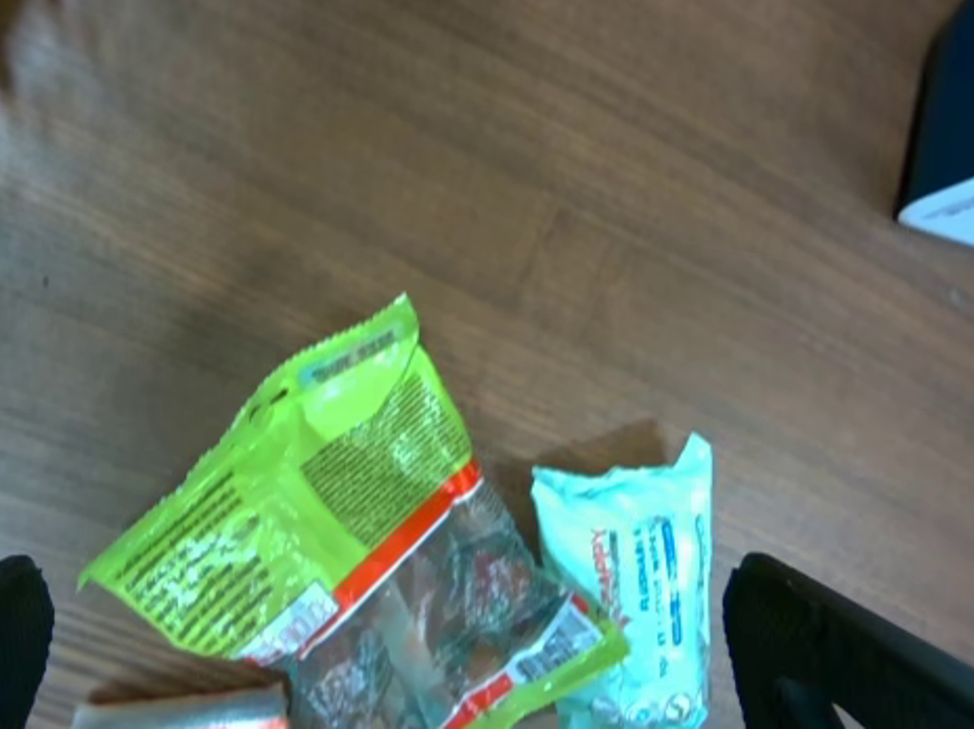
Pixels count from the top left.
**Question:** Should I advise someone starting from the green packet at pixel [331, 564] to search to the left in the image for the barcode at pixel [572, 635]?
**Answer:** No.

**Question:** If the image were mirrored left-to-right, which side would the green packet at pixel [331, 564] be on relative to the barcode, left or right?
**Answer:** Right.

